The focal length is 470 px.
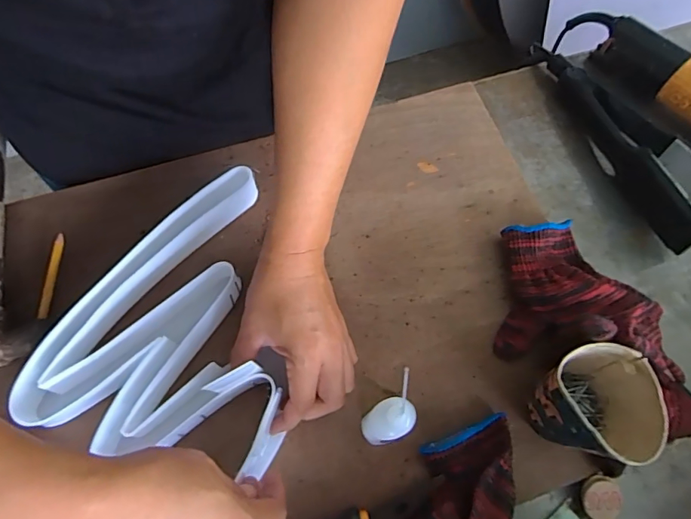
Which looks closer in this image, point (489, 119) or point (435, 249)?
point (435, 249)

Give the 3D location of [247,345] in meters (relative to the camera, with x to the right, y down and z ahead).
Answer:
(-0.082, 0.072, 0.391)

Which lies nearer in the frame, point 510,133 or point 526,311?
point 526,311

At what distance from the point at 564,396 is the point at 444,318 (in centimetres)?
13.5

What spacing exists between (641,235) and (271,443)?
1.425ft

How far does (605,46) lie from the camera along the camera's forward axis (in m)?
0.563

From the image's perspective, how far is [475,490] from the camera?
14.24 inches

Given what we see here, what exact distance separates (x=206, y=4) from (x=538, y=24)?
1.187 metres

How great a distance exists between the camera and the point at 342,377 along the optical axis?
38.6 cm

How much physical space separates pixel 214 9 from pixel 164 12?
1.78 inches

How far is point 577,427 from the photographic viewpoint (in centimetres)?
33.6

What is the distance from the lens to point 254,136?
0.499 meters

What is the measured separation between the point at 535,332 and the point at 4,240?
511 millimetres

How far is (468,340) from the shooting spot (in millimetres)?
438

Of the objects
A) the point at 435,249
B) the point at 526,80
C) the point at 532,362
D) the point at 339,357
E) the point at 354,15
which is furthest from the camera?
the point at 526,80

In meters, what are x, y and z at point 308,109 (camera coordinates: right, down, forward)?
(-0.026, -0.105, 0.328)

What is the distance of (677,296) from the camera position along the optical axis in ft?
1.562

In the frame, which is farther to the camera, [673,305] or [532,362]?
[673,305]

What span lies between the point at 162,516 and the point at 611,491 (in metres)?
0.355

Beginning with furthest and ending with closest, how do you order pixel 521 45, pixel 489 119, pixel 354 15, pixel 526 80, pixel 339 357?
pixel 521 45
pixel 526 80
pixel 489 119
pixel 339 357
pixel 354 15

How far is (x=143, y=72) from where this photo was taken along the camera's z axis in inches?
14.51

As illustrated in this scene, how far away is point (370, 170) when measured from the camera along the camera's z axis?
506 mm

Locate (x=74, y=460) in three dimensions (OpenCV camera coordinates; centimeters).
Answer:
(-13.9, 10.3, 24.0)
